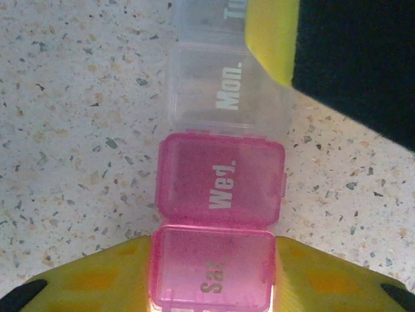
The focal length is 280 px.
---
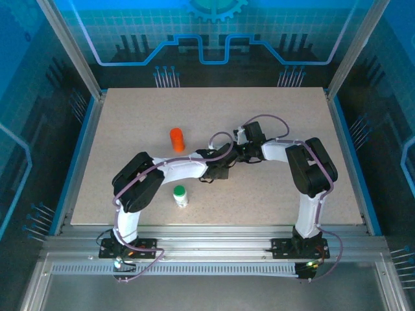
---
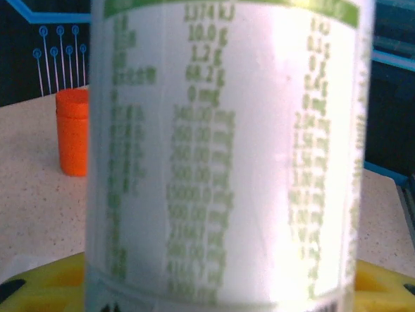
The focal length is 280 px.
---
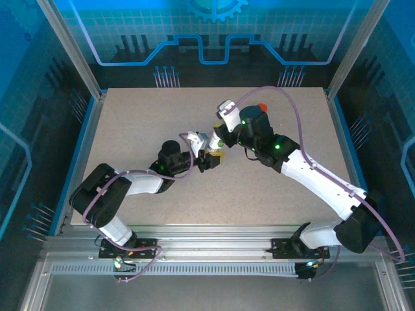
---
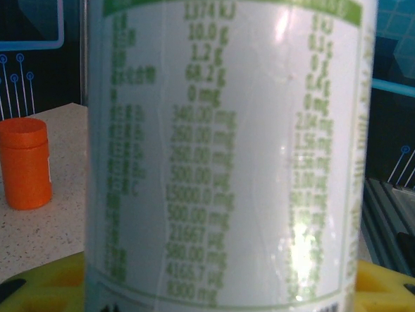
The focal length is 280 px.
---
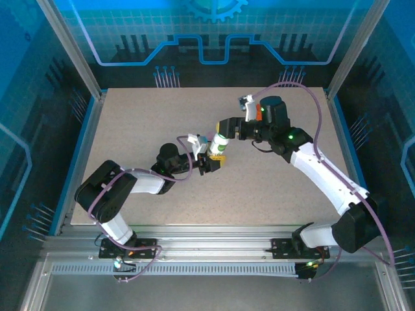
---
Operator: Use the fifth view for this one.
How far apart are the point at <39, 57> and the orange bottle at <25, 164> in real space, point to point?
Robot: 376 mm
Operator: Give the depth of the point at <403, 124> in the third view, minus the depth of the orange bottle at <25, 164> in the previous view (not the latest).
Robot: 235 mm
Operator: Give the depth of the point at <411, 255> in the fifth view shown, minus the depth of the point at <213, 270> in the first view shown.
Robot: 317 mm
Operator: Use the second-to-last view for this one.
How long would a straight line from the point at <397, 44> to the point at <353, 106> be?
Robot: 626 mm
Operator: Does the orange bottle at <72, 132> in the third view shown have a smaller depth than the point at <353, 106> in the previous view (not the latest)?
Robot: No
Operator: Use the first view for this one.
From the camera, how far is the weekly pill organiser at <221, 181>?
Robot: 86 mm
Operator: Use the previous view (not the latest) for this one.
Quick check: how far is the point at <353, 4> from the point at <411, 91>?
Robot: 642 mm
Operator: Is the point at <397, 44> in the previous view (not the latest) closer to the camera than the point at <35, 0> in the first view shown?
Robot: No
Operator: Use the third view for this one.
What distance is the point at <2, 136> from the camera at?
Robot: 419 mm
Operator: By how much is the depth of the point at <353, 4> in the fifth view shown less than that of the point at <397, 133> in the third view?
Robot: 524 mm
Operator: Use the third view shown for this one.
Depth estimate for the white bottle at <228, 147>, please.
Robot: 44 mm
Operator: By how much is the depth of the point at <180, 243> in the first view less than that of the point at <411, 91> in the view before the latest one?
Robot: 461 mm
